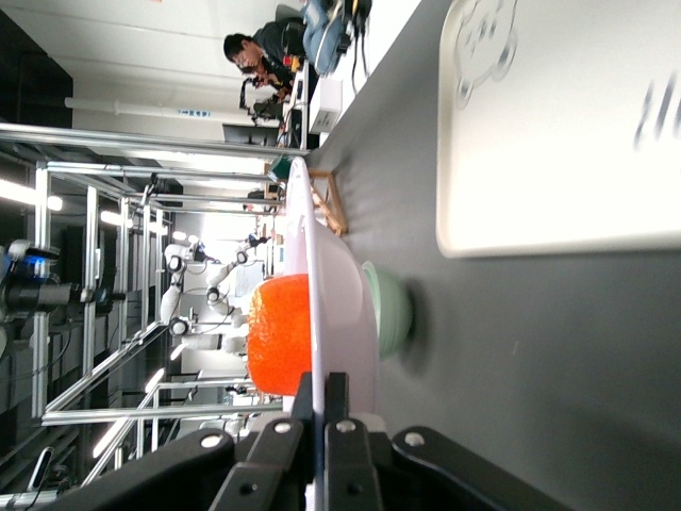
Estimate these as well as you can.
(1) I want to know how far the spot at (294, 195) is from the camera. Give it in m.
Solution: Estimated at 0.27 metres.
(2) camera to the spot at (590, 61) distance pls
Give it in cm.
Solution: The spot at (590, 61) sits about 26 centimetres away.
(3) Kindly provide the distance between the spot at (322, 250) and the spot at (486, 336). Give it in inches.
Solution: Around 10 inches.
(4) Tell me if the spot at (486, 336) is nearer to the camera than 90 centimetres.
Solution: Yes
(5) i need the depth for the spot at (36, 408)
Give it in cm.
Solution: Approximately 190 centimetres.
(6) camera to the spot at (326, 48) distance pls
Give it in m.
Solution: I'd estimate 1.13 metres.
